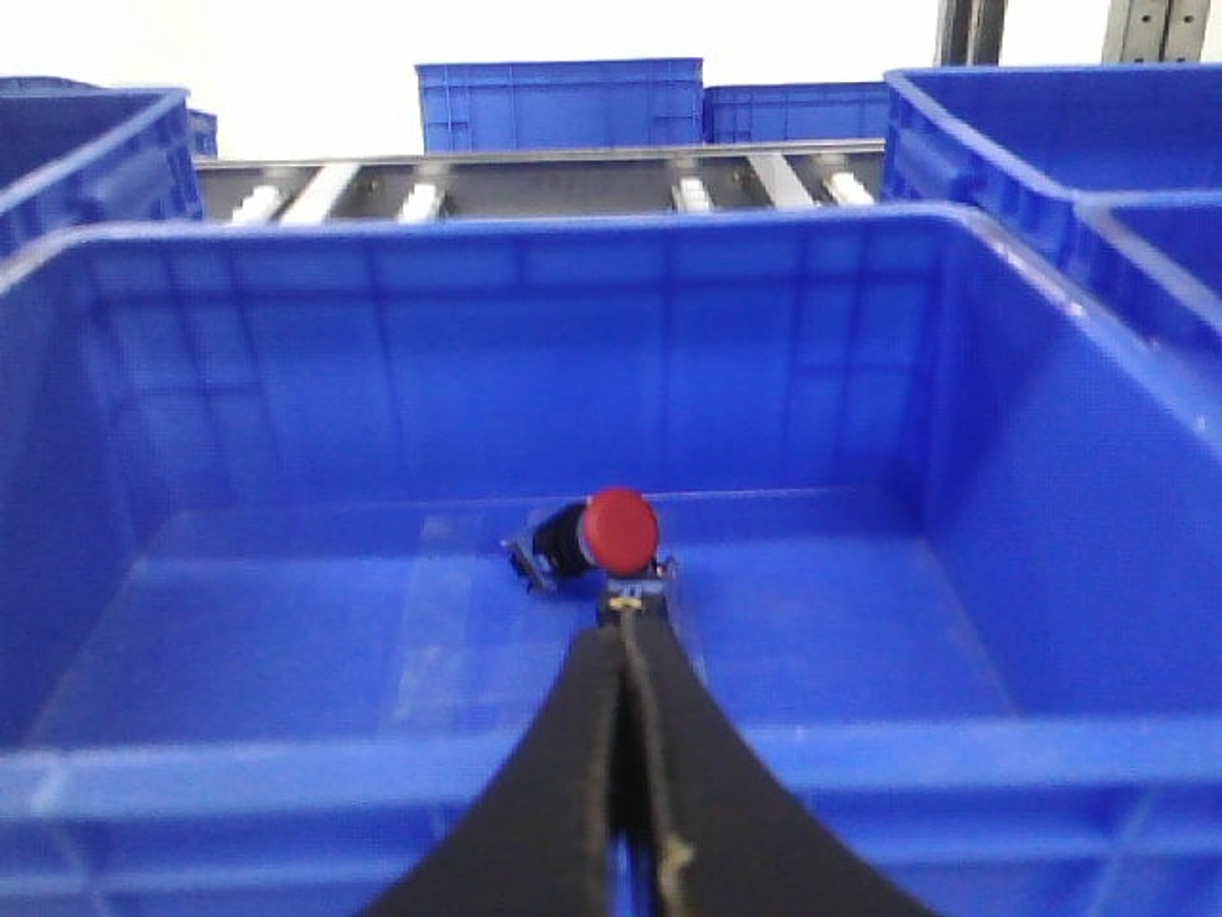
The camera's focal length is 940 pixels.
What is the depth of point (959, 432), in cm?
43.3
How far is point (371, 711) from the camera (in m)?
0.394
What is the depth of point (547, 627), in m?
0.434
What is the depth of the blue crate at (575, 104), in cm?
138.3
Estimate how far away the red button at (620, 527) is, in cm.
39.3
